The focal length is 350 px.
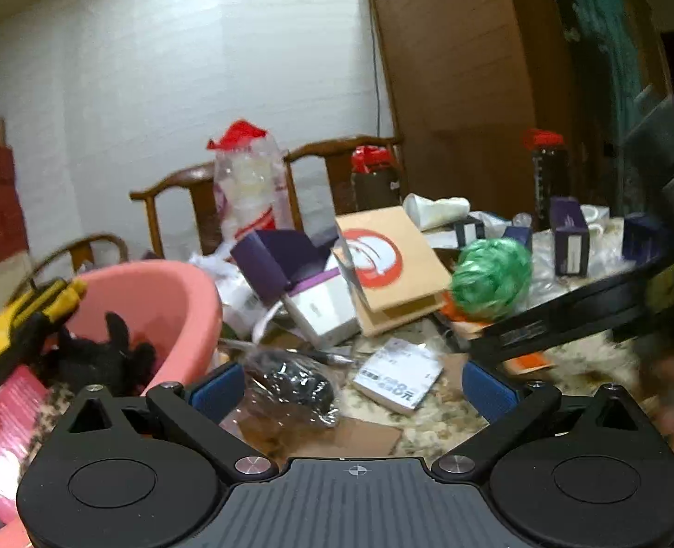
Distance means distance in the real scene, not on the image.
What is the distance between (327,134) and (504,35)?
2.716 feet

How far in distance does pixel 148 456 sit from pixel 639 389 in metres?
0.273

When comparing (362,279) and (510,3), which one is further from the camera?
(510,3)

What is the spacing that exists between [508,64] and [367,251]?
703mm

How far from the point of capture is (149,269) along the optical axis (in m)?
0.275

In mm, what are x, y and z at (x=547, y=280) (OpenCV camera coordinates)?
(237, 7, 339)

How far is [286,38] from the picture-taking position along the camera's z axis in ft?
3.768

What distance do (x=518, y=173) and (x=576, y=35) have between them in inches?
18.22

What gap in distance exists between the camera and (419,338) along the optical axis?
0.287 metres

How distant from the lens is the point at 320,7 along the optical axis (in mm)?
1147

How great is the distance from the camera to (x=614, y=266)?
0.324m

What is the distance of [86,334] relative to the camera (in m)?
0.287

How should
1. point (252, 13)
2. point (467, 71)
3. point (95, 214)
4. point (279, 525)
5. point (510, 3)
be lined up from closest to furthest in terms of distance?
point (279, 525) < point (510, 3) < point (467, 71) < point (252, 13) < point (95, 214)

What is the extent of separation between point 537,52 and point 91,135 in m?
1.562

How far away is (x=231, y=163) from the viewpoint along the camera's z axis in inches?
17.41

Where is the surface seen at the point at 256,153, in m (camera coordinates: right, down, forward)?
(-0.105, -0.155, 0.422)

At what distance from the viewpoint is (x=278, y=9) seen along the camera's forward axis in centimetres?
109.2

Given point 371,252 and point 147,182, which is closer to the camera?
point 371,252

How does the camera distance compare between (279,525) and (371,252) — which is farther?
(371,252)

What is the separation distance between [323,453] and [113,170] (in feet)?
4.651

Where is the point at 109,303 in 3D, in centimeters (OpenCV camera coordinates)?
(-22.7, 2.8, 29.0)

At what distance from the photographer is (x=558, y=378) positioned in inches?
8.02

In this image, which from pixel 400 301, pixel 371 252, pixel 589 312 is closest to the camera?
pixel 589 312
